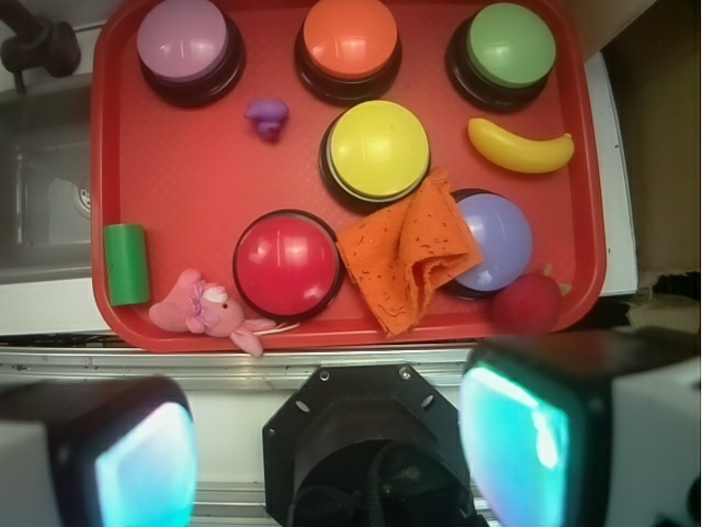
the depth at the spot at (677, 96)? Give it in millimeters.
Around 252 millimeters.

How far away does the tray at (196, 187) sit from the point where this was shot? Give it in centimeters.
Around 29.3 centimeters.

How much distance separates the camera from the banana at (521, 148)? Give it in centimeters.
Around 27.6 centimeters.

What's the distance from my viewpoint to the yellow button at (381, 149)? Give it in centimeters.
Around 26.1 centimeters.

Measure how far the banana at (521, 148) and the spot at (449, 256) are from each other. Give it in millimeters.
Around 118 millimeters.

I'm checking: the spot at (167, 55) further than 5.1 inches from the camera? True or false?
True.

